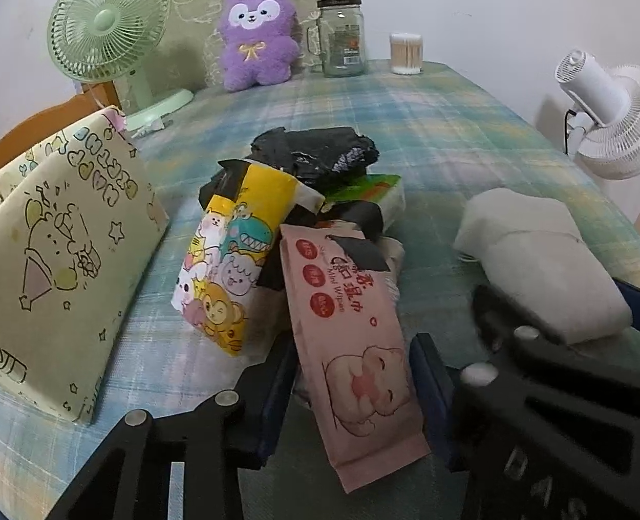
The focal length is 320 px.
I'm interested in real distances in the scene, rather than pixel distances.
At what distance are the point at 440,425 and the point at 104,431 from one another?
0.15 meters

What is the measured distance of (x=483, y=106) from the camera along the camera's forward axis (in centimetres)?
31.5

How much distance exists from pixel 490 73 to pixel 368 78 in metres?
0.32

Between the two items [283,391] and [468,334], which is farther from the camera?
[468,334]

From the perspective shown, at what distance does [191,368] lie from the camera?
13.1cm

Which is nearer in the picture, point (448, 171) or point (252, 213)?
point (252, 213)

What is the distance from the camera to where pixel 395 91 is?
369 mm

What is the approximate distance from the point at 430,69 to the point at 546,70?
1.086 ft

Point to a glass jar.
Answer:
[343,39]

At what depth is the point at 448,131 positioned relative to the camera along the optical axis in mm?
265

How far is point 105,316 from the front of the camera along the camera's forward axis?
0.14 meters

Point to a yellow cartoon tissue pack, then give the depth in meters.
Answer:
[233,259], 0.111 meters

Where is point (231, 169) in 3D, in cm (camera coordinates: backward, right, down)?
(-12.1, -3.6, -3.6)

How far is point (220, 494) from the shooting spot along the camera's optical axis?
1.76 inches

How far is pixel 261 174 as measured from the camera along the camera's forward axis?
0.11 meters

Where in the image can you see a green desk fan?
[108,21]

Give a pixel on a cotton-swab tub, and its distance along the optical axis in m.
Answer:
(406, 54), 0.419 m

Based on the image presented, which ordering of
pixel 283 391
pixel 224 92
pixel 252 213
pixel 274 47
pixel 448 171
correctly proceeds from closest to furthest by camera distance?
pixel 283 391
pixel 252 213
pixel 448 171
pixel 274 47
pixel 224 92

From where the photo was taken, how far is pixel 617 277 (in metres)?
0.12

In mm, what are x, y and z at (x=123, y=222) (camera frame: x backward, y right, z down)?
(-157, -115, -21)

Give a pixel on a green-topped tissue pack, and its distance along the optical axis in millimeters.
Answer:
(377,195), 152 millimeters

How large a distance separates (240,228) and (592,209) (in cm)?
23.7

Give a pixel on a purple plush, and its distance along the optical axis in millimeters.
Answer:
(256, 36), 416 millimeters
